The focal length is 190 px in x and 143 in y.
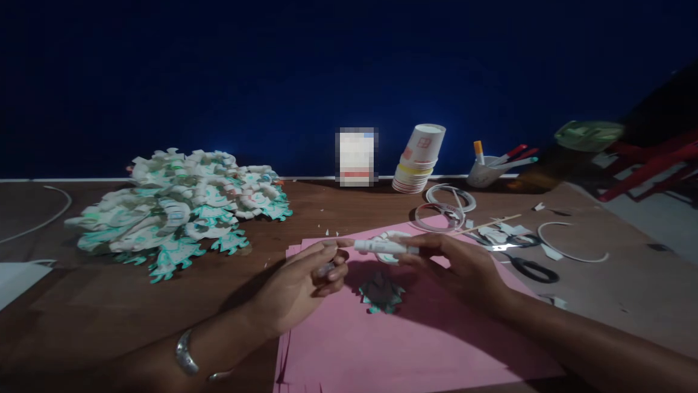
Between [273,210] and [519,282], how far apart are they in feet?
1.393

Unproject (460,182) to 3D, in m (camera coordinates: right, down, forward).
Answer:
(0.279, -0.046, 0.488)

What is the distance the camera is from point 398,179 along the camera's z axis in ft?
1.394

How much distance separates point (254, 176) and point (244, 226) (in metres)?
0.139

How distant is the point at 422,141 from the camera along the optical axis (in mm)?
334

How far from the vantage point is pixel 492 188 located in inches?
18.10

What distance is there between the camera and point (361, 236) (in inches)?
13.32

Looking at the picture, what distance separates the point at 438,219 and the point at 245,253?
1.156ft

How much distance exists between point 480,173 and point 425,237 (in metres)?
0.319

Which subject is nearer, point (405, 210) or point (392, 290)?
point (392, 290)

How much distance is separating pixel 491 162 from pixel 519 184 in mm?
114

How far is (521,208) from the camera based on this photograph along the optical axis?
0.396 meters

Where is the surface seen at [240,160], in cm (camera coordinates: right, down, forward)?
(-88.9, -39.5, 156.7)

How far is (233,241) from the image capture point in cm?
32.4

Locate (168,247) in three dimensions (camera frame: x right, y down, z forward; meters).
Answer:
(-0.279, 0.104, 0.291)

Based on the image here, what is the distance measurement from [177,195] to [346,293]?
1.158 ft

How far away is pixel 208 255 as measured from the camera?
303 mm

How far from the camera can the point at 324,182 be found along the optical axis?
47.1 cm

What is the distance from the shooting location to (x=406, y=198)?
16.79 inches
